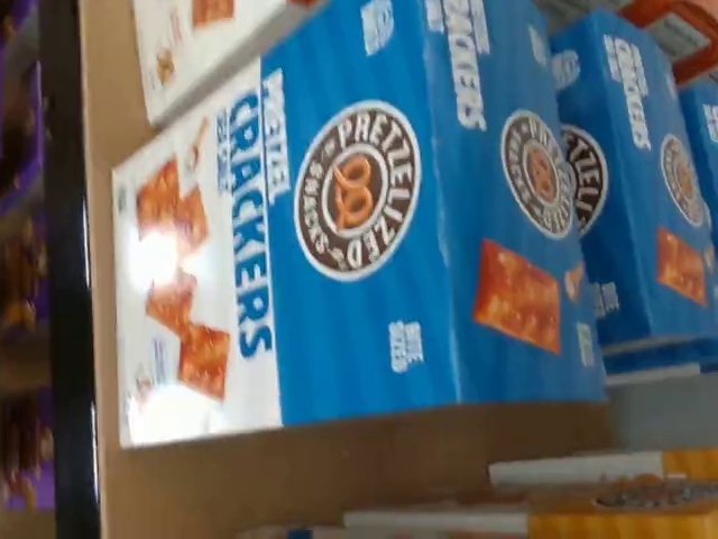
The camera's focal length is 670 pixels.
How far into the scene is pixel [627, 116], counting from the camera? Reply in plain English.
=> Depth: 11.4 in.
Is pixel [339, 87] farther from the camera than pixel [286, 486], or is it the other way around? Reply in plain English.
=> I'd go with pixel [286, 486].
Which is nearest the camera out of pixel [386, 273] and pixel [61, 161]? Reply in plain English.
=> Pixel [386, 273].
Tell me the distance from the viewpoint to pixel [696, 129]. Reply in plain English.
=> Maybe 14.4 in.
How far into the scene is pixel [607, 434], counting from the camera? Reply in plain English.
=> The depth is 24.9 in.
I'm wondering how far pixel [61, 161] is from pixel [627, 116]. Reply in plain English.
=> 11.6 in or so.
